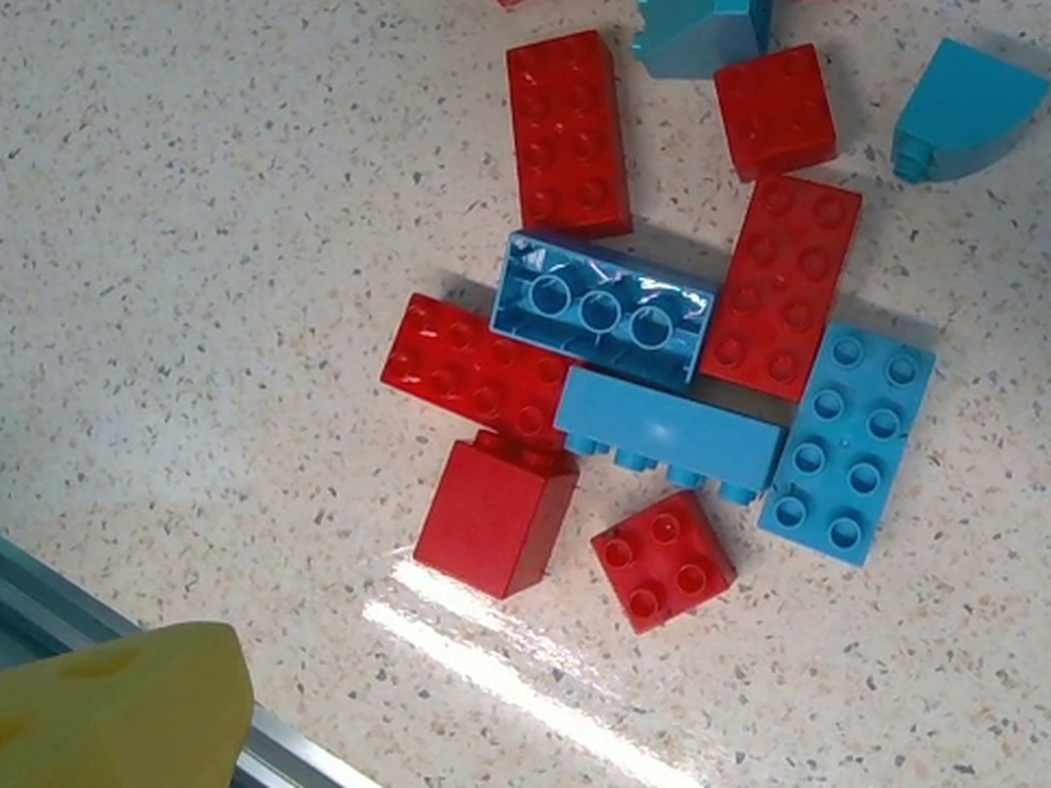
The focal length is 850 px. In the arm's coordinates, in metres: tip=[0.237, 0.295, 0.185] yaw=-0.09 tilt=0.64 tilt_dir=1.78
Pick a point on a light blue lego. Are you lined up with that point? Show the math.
Light blue lego: pixel (826, 504)
Going straight down, the gripper lands at: (781, 547)
Gap right in the image ≈ 0.013 m
Gap up in the image ≈ 0.012 m
Image right, in the arm's axes = (cos(yaw), sin(yaw)) = (cos(-0.09), sin(-0.09)) = (0.996, -0.090)
Image up, in the arm's axes = (-sin(yaw), cos(yaw)) = (0.090, 0.996)
Move = gap right × image right + gap up × image up = 0.013 × (0.996, -0.090) + 0.012 × (0.090, 0.996) = (0.014, 0.011) m
Goal = tip + move = (0.237, 0.295) + (0.014, 0.011) = (0.251, 0.306) m
Length of the move = √(0.014² + 0.011²) = 0.018 m
Lined up (within 0.02 m)? 0.018 < 0.02, so yes
